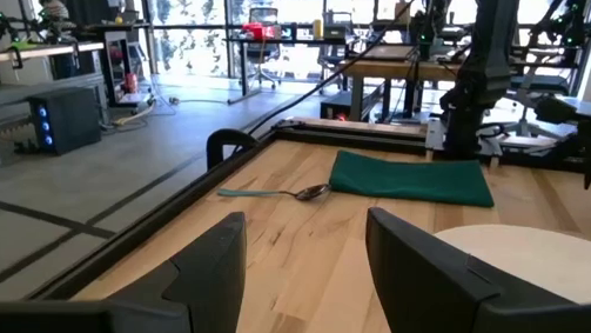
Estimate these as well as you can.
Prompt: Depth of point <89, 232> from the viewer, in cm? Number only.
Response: 205.4

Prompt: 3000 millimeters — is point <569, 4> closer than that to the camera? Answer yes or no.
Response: Yes

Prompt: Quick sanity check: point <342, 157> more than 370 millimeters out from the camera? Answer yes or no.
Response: Yes

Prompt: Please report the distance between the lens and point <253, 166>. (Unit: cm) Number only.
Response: 67.9

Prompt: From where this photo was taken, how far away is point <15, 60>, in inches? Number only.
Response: 112.0

